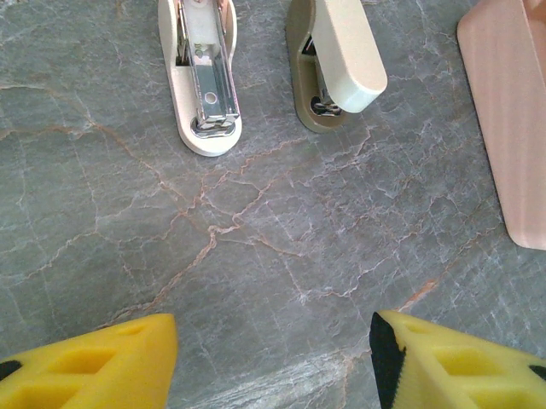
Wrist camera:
* **the surface at (366, 336) depth (from camera) (centimetres):** 17
* **viewer distance to the surface at (363, 45) (centimetres):** 15
* **estimated depth of the surface at (260, 283) (centimetres):** 15
